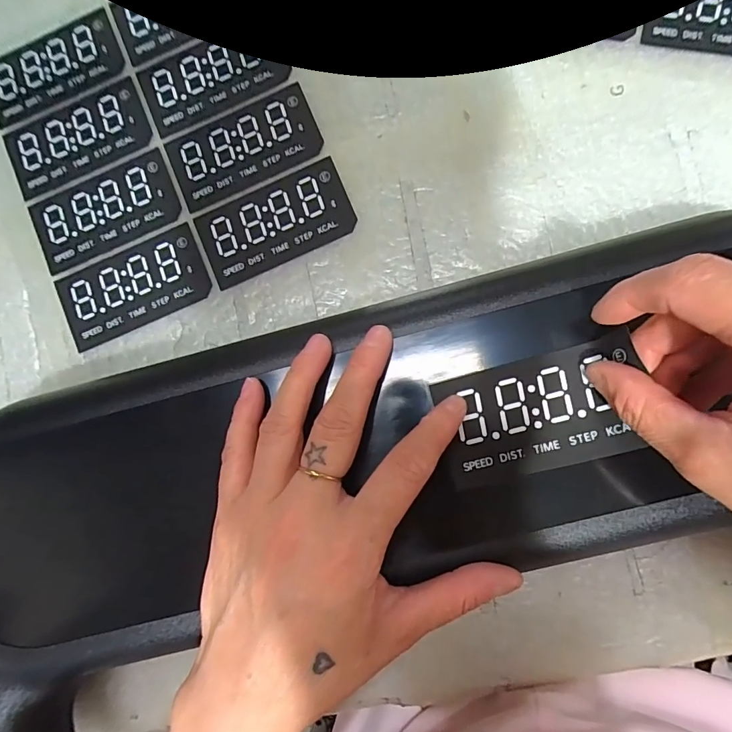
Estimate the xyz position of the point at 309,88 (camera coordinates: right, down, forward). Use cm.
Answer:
(-3.4, -16.8, 28.1)

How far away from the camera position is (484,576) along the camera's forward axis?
0.555 ft

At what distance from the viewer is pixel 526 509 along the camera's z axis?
180 millimetres

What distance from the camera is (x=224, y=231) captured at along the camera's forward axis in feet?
0.897

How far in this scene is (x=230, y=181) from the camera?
27.7cm

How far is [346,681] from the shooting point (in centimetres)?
15.1

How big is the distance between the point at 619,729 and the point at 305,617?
168 mm

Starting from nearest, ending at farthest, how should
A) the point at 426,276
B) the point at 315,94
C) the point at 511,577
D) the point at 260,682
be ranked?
the point at 260,682
the point at 511,577
the point at 426,276
the point at 315,94

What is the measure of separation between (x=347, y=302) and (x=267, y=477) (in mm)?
124

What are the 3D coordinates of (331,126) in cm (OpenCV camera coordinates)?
(-2.0, -14.2, 27.4)

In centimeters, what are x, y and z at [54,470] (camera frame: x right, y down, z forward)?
(-15.3, 5.3, 21.3)

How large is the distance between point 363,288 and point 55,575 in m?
0.218

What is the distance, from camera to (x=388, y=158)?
267mm

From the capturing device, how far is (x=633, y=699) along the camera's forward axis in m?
0.220

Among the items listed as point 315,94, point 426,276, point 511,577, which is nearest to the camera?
point 511,577

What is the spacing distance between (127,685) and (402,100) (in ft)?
1.251

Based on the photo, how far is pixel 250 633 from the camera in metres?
0.149

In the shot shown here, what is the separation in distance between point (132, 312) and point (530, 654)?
304 millimetres

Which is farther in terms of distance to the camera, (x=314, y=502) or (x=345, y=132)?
(x=345, y=132)

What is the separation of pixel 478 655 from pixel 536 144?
29.1 cm

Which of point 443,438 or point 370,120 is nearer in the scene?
point 443,438

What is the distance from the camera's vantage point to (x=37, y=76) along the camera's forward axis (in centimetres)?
30.7
